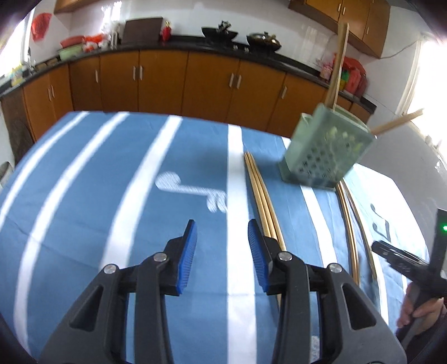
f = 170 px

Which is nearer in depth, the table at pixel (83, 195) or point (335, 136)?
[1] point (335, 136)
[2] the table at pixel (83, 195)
[2] the table at pixel (83, 195)
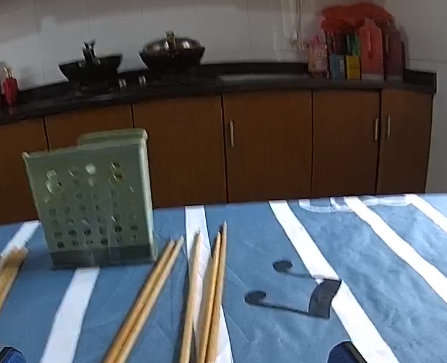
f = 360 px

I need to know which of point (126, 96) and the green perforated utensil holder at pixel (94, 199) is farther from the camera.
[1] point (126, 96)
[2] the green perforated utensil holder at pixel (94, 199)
[1] point (126, 96)
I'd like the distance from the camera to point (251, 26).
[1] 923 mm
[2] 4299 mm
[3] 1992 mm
[3] 1992 mm
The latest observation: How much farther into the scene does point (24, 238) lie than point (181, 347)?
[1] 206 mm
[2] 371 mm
[1] 206 mm
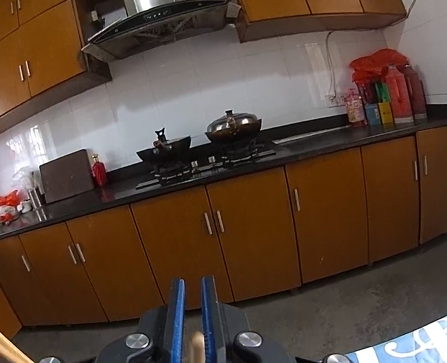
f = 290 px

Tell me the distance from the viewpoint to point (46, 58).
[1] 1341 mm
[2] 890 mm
[1] 1341 mm
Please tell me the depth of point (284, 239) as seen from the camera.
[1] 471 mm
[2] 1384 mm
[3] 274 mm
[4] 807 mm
[2] 1384 mm
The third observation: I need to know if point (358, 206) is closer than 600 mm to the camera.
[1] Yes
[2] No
[2] No
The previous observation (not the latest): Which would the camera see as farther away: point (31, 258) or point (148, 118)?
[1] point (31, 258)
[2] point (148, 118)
[2] point (148, 118)
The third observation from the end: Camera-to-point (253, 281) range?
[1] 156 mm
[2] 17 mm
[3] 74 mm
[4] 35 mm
[1] 156 mm
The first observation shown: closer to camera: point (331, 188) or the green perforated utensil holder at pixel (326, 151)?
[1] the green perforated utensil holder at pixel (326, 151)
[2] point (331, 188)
[1] the green perforated utensil holder at pixel (326, 151)
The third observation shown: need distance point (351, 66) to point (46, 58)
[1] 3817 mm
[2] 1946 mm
[2] 1946 mm
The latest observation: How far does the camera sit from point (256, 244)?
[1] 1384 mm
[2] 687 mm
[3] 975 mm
[1] 1384 mm
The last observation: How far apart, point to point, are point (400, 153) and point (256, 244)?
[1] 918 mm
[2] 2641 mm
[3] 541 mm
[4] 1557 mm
[1] 918 mm
